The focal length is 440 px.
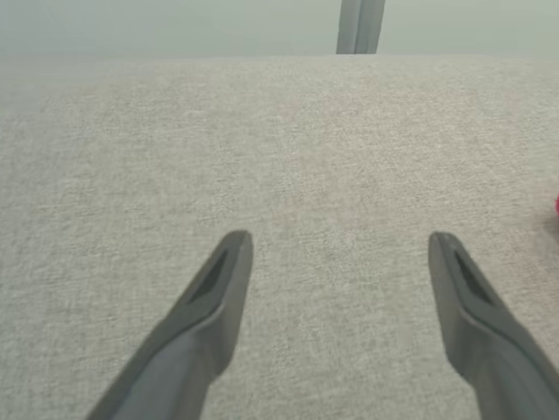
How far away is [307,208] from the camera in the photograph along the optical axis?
22.3cm

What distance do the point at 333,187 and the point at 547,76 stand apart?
277mm

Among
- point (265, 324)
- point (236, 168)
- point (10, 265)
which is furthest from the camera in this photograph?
point (236, 168)

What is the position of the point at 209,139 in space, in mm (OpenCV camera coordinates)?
(-41, -42, 269)

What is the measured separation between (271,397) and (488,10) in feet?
2.495

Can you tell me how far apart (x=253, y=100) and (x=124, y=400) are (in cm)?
26.6

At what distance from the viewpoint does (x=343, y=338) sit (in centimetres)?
17.1

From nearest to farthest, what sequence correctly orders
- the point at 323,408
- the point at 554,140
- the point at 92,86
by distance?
the point at 323,408
the point at 554,140
the point at 92,86

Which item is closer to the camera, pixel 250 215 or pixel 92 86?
pixel 250 215

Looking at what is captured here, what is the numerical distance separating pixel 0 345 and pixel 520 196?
0.253 metres

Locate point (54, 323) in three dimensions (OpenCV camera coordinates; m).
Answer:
(-0.086, 0.044, 0.176)

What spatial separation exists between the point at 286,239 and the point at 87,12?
0.545 m

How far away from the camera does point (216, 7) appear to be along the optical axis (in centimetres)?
62.7

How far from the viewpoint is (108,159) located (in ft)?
0.826

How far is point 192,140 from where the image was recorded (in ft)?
0.880

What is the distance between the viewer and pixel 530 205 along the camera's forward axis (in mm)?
228

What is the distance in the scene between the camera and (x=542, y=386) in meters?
0.063

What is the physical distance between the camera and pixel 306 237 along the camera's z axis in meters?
0.209

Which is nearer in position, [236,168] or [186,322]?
[186,322]

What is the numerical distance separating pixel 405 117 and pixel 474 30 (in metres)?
0.545

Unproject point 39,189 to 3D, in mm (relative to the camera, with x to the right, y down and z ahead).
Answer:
(-120, -10, 232)

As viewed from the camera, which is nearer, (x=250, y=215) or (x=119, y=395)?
(x=119, y=395)

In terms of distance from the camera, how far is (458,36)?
720 millimetres
